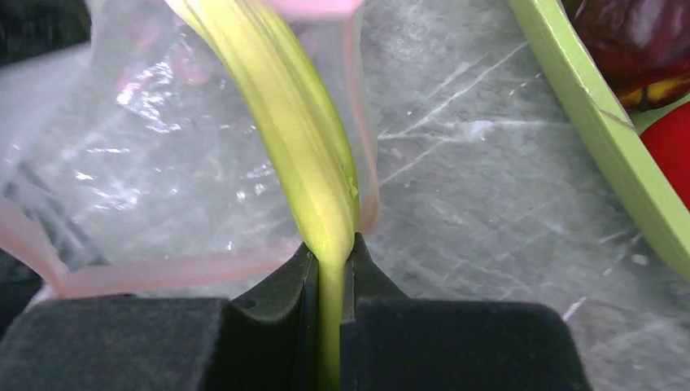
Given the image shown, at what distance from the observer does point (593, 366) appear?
0.204m

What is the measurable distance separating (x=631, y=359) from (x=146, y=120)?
15.05 inches

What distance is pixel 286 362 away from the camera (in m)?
0.055

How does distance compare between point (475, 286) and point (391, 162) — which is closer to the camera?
point (475, 286)

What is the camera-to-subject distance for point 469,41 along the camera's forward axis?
0.788ft

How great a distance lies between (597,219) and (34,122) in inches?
18.40

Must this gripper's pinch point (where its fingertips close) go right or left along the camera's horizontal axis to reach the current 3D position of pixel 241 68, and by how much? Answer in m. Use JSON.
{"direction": "left", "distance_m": 0.032}

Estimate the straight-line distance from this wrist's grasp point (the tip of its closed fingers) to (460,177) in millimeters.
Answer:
118

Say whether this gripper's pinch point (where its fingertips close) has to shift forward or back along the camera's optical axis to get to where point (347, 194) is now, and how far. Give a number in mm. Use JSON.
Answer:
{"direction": "back", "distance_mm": 24}

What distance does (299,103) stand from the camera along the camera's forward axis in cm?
12.1

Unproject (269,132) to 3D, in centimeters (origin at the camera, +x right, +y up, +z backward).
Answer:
(-2.8, 2.1, -12.1)

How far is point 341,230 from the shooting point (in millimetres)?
116

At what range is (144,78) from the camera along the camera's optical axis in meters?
0.302

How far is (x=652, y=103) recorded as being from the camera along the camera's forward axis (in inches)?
7.20

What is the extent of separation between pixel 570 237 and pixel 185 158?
0.283 m

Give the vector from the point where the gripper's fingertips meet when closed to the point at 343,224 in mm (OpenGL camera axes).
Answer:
(3, 9, 32)

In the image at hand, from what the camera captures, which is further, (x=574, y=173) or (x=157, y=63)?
(x=157, y=63)

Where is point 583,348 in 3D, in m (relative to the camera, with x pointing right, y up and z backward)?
(0.137, -0.091, -0.206)

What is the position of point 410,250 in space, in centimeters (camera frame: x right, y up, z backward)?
(3.9, -3.8, -23.5)

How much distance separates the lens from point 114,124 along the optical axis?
0.998ft

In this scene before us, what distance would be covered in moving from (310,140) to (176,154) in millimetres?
210

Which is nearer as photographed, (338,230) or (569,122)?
(338,230)

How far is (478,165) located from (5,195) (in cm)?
41.3

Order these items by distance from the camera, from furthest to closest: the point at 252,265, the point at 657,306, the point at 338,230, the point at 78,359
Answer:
1. the point at 252,265
2. the point at 657,306
3. the point at 338,230
4. the point at 78,359

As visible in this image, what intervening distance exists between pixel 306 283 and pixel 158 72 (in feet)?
0.950

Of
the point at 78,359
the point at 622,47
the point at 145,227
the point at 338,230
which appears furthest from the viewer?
the point at 145,227

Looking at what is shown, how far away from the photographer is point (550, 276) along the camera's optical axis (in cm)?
21.4
